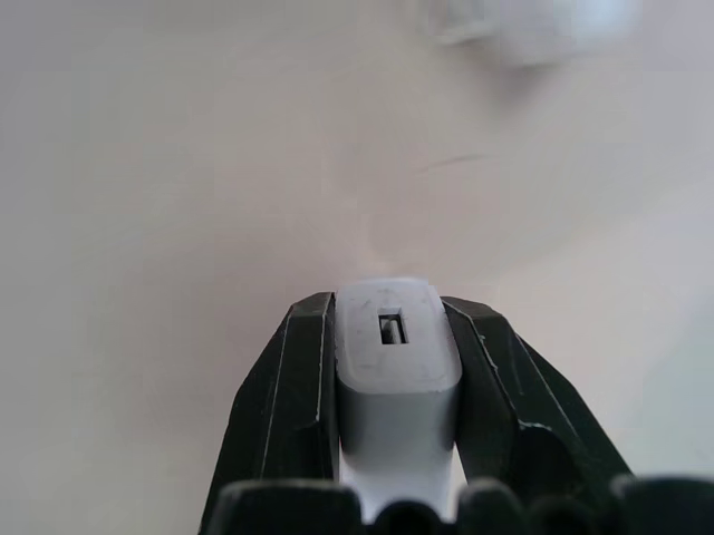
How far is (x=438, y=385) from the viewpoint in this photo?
7.2 centimetres

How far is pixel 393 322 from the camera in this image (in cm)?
8.5

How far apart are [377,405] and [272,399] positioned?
18 mm

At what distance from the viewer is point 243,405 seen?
0.208 ft

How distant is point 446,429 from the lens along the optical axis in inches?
2.96

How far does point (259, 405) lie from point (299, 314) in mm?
20

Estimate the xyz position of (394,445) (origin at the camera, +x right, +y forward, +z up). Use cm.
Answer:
(0.8, 7.6, -3.1)

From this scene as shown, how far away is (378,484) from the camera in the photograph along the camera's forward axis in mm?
82

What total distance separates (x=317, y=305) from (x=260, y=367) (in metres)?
0.020

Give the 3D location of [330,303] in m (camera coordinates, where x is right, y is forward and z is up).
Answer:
(-0.004, 0.088, -0.007)

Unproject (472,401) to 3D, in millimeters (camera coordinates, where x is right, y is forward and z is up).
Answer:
(19, 70, -22)

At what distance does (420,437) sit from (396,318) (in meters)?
0.023

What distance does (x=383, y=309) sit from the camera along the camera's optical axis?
87mm

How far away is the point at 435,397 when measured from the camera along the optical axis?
7.1cm

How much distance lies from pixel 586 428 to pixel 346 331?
41 mm

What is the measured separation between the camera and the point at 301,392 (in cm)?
6.3

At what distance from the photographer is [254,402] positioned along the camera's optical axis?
0.063 meters
